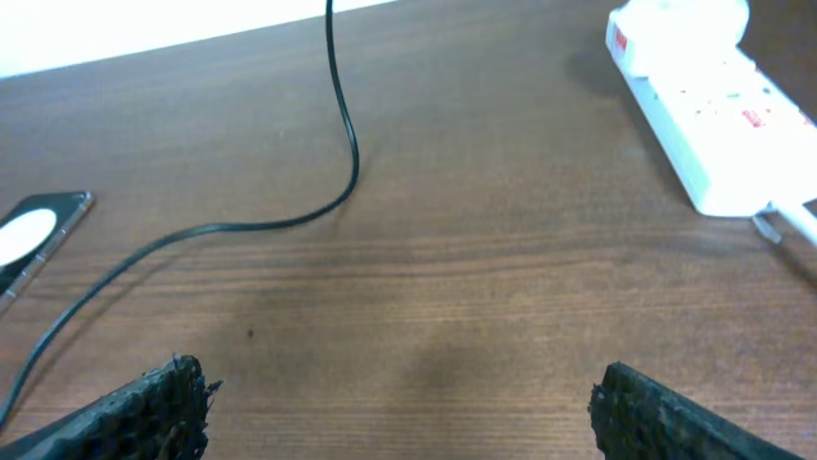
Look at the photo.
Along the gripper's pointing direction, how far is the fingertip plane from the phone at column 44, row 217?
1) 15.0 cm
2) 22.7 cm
2

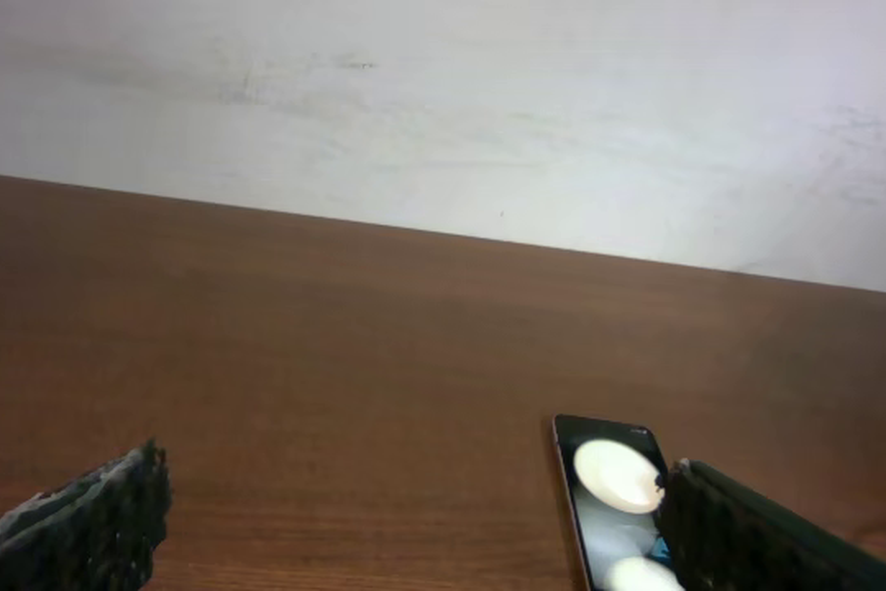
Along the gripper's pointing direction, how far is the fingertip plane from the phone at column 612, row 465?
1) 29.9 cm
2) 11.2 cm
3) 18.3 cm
3

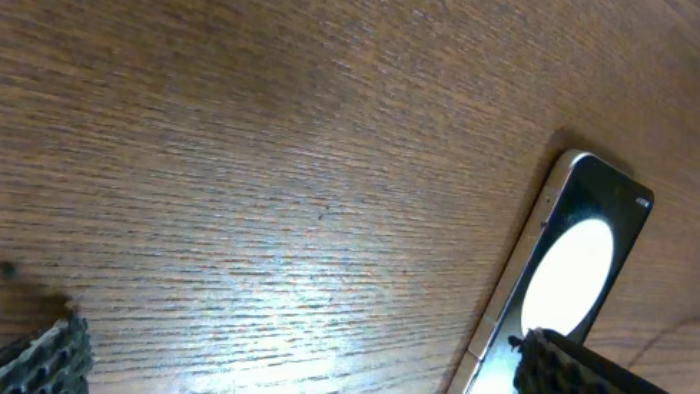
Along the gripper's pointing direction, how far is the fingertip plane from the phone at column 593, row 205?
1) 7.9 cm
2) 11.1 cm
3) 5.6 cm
1

